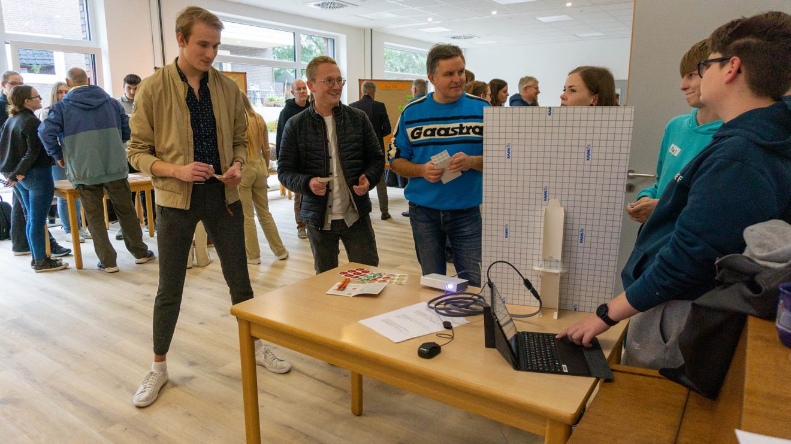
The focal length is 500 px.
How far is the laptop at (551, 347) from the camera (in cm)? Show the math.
Edge pixels: (492, 316), (613, 378)
Actual span ≈ 32.3 cm
Apparent span = √((613 - 492)² + (378 - 316)²) = 136 px
Distance from the camera = focal length × actual span / apparent span = 500 × 32.3 / 136 = 118.7 cm
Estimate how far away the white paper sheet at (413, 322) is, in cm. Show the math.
Edge pixels: (359, 321), (468, 322)
Actual span ≈ 30.6 cm
Apparent span = √((468 - 359)² + (322 - 321)²) = 109 px
Distance from the camera = focal length × actual span / apparent span = 500 × 30.6 / 109 = 140.4 cm
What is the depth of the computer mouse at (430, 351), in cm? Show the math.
Edge pixels: (417, 350), (441, 350)
Actual span ≈ 5.9 cm
Apparent span = 441 - 417 = 24 px
Distance from the camera = focal length × actual span / apparent span = 500 × 5.9 / 24 = 122.9 cm
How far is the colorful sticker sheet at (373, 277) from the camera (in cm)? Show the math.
Edge pixels: (340, 272), (406, 281)
Actual span ≈ 24.4 cm
Apparent span = √((406 - 340)² + (281 - 272)²) = 67 px
Distance from the camera = focal length × actual span / apparent span = 500 × 24.4 / 67 = 182.1 cm
